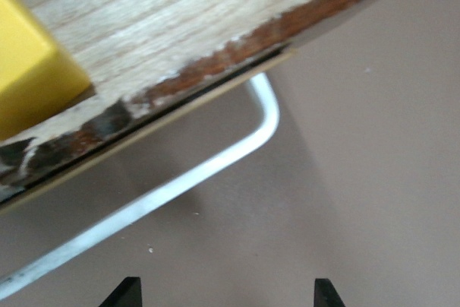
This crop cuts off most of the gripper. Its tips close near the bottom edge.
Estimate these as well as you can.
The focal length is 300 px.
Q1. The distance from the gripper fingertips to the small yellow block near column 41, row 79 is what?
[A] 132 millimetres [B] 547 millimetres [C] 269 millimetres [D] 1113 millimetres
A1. A

